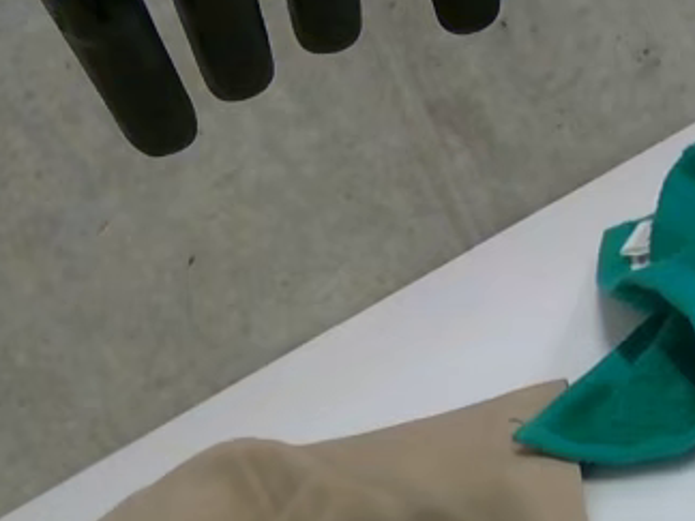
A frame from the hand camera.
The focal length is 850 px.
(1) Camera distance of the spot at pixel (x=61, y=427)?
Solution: about 66 centimetres
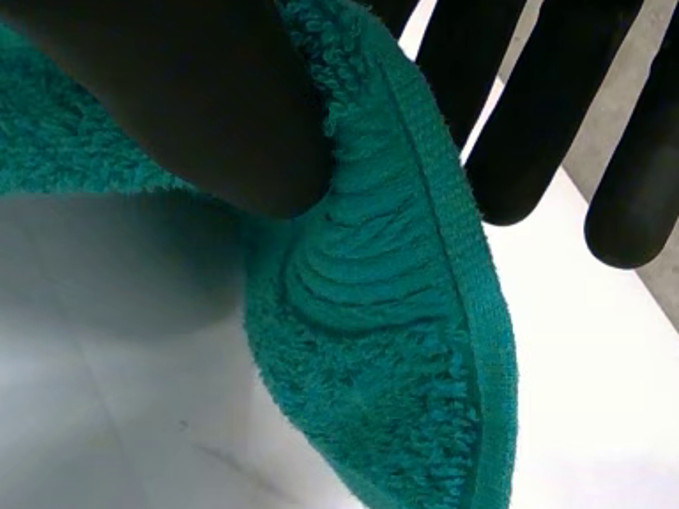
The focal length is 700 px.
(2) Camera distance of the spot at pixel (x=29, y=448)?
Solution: about 20 centimetres
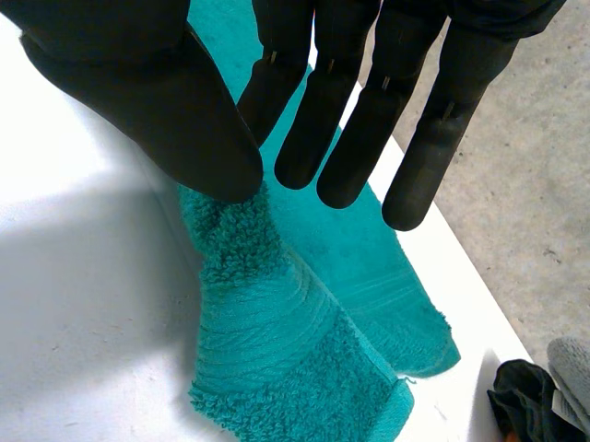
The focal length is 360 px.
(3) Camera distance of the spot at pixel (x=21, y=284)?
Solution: about 12 centimetres
